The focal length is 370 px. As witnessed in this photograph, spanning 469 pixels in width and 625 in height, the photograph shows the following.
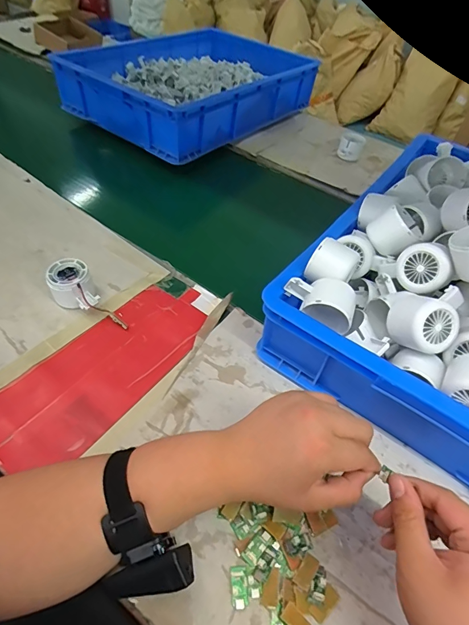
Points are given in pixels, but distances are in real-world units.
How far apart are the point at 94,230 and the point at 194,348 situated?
31.9 centimetres

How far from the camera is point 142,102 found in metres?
0.750

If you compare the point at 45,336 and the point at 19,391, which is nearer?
the point at 19,391

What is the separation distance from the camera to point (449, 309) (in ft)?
1.252

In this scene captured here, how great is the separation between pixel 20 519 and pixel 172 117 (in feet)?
2.278

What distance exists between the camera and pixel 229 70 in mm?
928

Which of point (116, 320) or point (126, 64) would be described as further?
point (126, 64)

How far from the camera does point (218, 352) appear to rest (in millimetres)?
514

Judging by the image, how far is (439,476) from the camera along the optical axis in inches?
16.80

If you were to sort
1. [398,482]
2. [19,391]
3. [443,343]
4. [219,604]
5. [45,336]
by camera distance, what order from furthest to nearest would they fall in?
[45,336]
[19,391]
[443,343]
[219,604]
[398,482]

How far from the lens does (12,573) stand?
293 millimetres

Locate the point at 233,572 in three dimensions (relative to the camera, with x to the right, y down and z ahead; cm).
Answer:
(-0.1, 24.6, 34.9)

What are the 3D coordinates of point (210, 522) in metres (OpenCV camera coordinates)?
(-0.024, 0.216, 0.379)

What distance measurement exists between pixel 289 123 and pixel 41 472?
1.019m

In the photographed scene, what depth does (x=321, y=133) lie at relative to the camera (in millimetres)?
1040

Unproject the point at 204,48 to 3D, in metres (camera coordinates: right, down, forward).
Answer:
(-0.097, -0.856, 1.193)

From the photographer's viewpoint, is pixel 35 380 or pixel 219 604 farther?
pixel 35 380

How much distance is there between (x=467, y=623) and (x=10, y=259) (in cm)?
71.2

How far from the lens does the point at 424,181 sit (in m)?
0.574

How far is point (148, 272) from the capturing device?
61.3 centimetres

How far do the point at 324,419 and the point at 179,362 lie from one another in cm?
24.9

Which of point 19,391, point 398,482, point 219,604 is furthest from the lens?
point 19,391

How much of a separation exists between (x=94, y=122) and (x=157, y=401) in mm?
724
